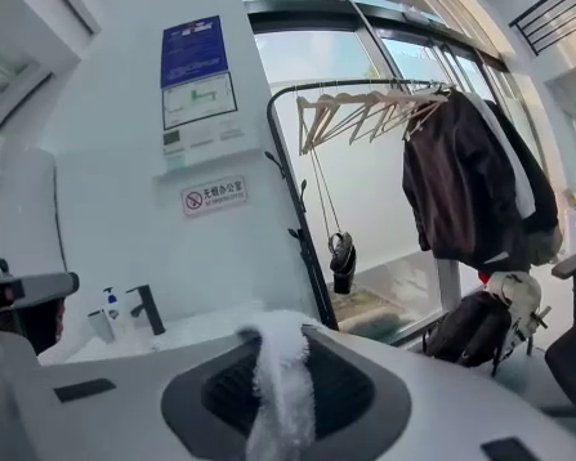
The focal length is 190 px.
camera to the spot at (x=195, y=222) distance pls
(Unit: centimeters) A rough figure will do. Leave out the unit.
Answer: 70
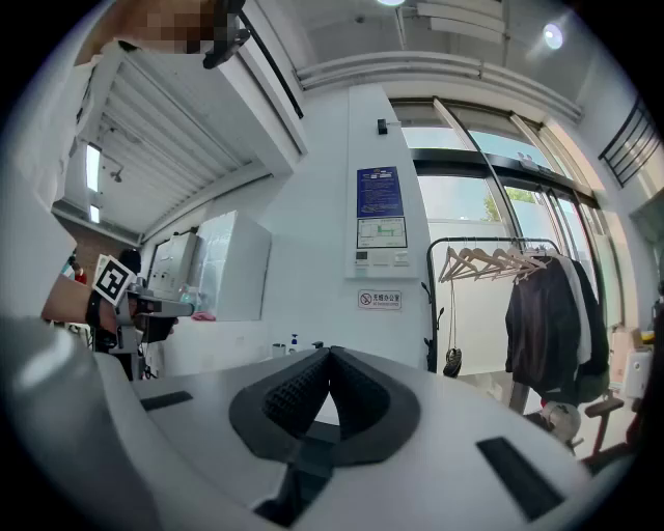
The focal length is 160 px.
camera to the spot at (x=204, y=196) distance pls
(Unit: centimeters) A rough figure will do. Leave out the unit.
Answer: 169
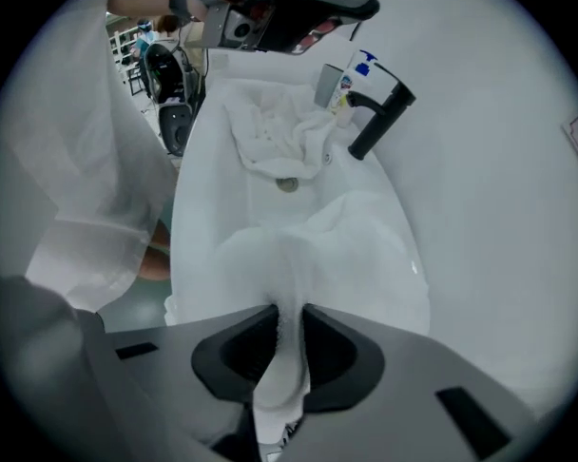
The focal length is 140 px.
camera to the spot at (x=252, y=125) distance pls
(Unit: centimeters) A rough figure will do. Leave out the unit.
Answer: 28
